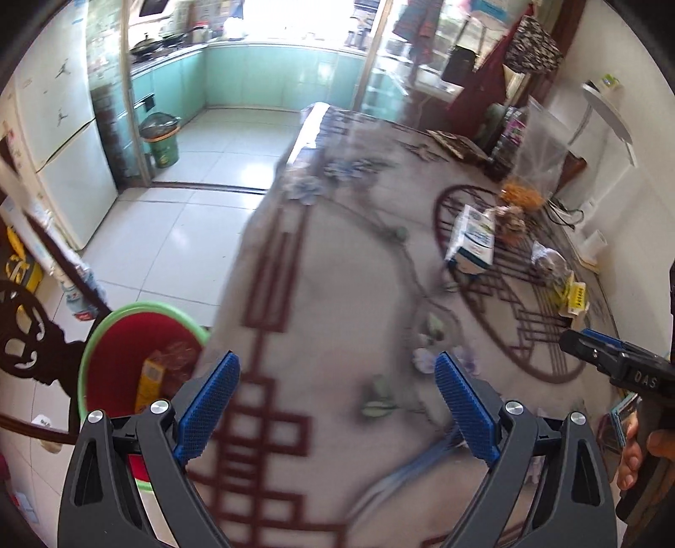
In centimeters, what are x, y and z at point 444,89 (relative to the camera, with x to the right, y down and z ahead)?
(45.6, -84.1, 81.4)

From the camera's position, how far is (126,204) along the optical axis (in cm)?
116.5

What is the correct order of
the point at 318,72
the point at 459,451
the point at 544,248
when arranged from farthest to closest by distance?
the point at 318,72
the point at 544,248
the point at 459,451

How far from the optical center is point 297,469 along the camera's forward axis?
0.17 m

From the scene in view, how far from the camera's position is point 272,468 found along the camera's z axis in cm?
16.4

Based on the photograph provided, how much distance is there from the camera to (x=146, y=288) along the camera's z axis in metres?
0.95

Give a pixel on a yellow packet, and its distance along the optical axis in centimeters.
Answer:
(147, 379), 30.7 centimeters

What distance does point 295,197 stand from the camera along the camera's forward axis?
332 mm

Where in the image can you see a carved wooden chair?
[25, 338]

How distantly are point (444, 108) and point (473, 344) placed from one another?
1.07 meters

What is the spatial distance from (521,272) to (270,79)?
2.59 metres

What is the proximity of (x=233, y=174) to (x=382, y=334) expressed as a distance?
1.58m

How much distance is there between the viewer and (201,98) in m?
1.83

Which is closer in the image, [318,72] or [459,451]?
[459,451]

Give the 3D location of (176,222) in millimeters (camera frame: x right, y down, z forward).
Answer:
(-867, -331, 1173)

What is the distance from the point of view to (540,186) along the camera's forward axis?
18.23 inches

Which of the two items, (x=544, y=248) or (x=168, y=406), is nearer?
(x=168, y=406)

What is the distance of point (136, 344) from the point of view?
29.3cm

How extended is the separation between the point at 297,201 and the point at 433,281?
20.1cm
